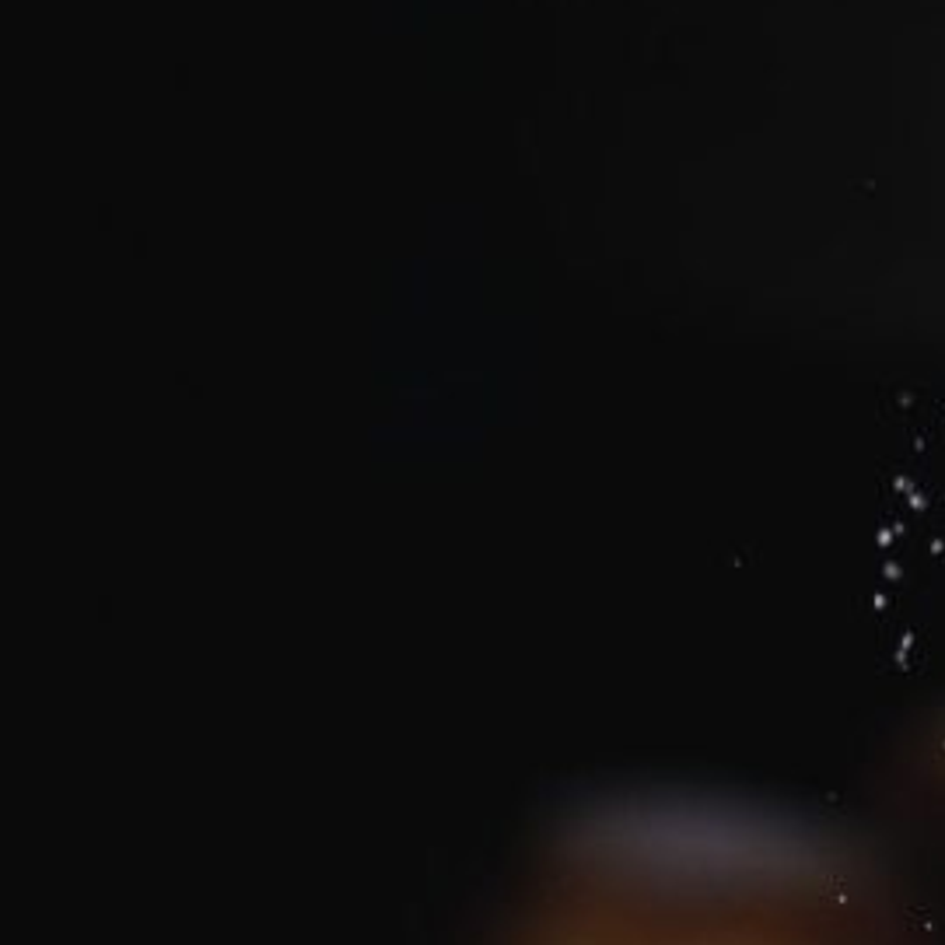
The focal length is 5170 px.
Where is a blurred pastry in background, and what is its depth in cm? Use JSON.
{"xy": [701, 915], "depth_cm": 109.0}
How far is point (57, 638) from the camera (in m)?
1.428
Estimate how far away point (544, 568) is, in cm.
153.3
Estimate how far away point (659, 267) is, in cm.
150.4
